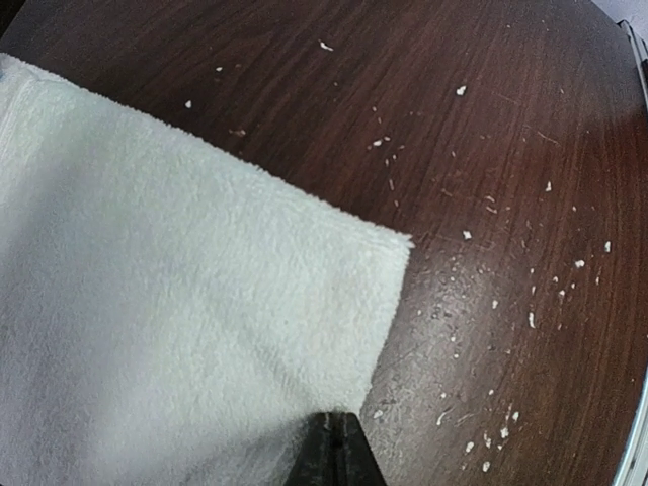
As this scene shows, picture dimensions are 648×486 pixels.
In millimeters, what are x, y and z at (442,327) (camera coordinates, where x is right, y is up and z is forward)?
(39, -26, 114)

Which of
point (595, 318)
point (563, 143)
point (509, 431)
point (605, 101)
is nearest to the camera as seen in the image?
point (509, 431)

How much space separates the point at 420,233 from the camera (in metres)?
0.12

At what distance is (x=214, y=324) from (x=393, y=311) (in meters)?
0.06

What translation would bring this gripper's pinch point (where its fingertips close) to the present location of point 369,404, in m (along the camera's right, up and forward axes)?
(0.011, 0.004, 0.010)

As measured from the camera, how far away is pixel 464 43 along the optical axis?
159 millimetres

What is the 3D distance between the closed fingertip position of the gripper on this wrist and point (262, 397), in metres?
0.02

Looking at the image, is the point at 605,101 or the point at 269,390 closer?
the point at 269,390

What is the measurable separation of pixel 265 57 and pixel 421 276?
0.363ft

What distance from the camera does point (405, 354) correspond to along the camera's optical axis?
109 mm

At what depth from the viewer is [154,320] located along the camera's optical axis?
9.4cm

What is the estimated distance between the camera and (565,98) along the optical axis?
6.73 inches

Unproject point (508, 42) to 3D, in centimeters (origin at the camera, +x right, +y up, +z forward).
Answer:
(11.5, 13.8, 17.2)

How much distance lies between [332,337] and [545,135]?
0.512ft

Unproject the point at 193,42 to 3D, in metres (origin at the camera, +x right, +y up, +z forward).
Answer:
(-0.062, 0.094, 0.123)

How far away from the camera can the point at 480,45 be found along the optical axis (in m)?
0.16

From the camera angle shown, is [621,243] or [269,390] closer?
[269,390]

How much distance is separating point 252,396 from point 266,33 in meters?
0.15

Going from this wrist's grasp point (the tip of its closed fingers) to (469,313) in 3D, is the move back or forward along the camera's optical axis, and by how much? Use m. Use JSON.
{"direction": "forward", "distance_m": 0.025}

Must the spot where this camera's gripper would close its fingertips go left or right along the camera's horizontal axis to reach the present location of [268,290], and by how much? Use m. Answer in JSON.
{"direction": "left", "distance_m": 0.021}

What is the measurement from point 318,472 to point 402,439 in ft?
0.16

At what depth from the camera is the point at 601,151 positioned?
167 millimetres

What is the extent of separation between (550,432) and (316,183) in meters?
0.14

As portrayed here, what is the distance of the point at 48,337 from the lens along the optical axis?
8.4cm

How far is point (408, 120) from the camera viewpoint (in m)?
0.13

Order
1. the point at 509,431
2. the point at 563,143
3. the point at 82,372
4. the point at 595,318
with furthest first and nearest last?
the point at 563,143
the point at 595,318
the point at 509,431
the point at 82,372
